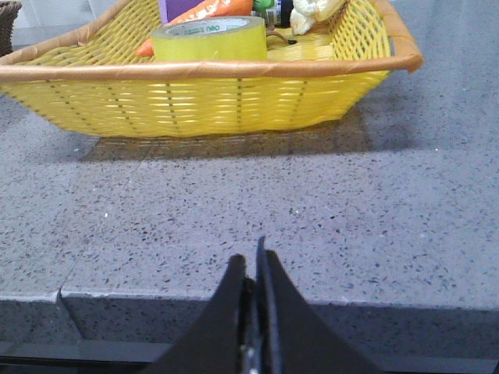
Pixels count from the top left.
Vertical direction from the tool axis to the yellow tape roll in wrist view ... Up.
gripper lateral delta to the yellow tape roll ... Left 0.035 meters.
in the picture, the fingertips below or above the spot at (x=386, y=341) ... Above.
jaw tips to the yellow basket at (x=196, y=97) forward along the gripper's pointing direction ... 0.160 meters.
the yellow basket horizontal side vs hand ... Left.
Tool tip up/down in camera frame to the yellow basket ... Up.
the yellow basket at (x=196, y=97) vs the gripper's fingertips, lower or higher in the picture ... Higher.
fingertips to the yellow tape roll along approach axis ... 0.249 meters.
